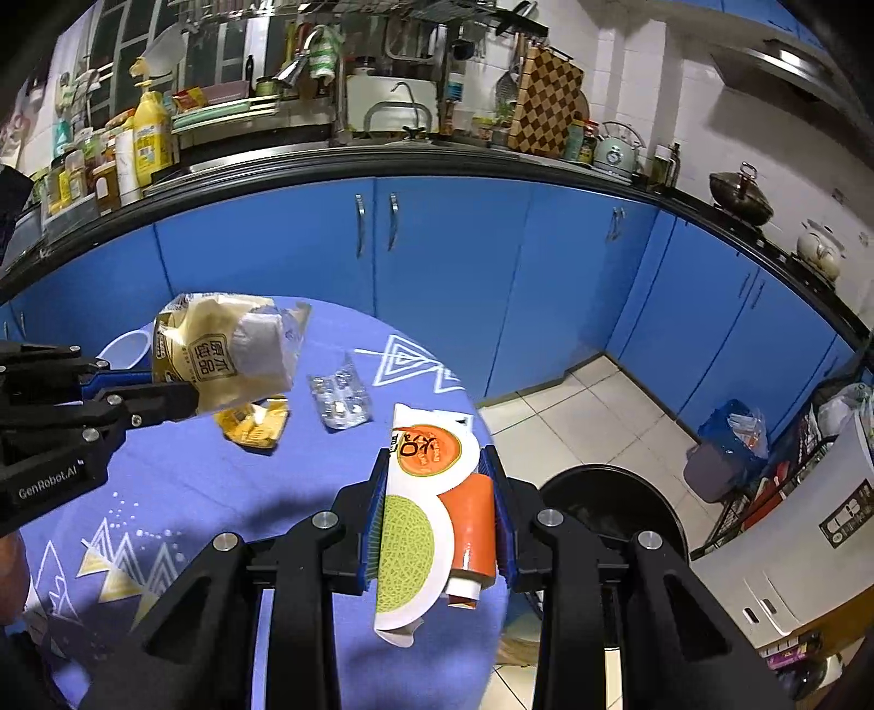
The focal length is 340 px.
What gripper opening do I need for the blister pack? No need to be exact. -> 0.05 meters
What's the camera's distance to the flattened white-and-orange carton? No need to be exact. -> 0.09 meters
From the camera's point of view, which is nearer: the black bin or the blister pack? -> the blister pack
